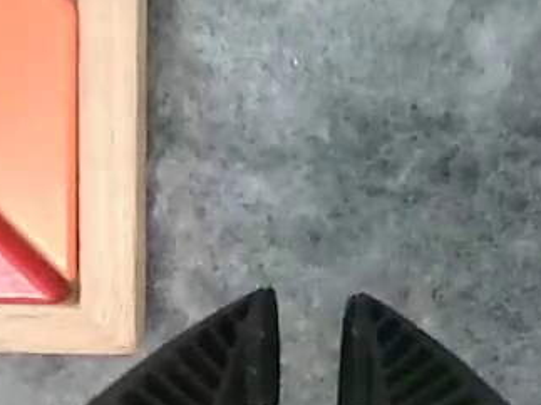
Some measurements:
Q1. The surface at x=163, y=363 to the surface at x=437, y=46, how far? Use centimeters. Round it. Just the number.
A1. 8

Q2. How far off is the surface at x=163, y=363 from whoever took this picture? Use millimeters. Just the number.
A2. 109

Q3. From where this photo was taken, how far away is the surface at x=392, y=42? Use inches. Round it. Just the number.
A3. 5

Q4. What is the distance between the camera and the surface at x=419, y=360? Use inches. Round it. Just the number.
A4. 4

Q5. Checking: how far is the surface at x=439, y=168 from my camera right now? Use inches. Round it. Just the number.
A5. 6

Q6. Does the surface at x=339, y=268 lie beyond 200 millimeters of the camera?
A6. Nope.

